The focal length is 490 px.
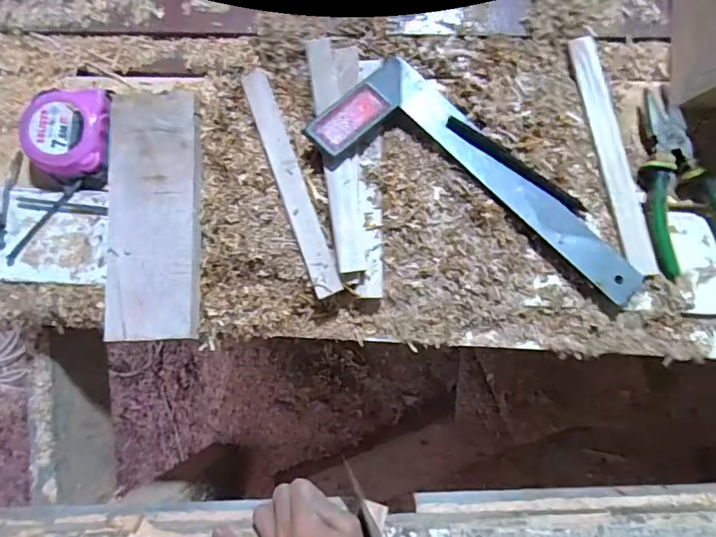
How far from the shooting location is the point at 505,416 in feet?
2.590

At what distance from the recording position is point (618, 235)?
0.447 m

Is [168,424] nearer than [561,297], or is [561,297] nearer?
[561,297]

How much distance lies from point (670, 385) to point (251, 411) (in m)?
0.693

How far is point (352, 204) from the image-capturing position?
44.0cm

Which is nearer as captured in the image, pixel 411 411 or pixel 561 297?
pixel 561 297

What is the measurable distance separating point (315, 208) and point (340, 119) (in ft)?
0.267

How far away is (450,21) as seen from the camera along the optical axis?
0.469 m

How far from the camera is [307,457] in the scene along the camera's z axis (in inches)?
34.60

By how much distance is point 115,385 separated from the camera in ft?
3.326

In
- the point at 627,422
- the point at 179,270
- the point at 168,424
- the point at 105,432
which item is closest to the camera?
the point at 179,270

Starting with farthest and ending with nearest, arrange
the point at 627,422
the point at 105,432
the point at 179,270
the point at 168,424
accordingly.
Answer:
1. the point at 168,424
2. the point at 627,422
3. the point at 105,432
4. the point at 179,270

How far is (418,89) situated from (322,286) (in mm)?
202

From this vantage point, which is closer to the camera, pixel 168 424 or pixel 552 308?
pixel 552 308

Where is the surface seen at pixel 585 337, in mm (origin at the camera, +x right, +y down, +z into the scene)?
(204, 62, 442)

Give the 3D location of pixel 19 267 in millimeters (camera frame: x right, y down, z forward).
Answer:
(-319, -1, 467)

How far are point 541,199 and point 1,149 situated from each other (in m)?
0.526

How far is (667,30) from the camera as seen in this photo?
46.1cm

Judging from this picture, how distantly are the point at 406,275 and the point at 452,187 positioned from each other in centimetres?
9.4

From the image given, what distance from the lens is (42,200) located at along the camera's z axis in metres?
0.466

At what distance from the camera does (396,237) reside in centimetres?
44.4

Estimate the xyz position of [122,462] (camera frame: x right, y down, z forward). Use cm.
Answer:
(-48.5, 40.0, 101.8)

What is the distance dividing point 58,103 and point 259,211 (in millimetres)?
206
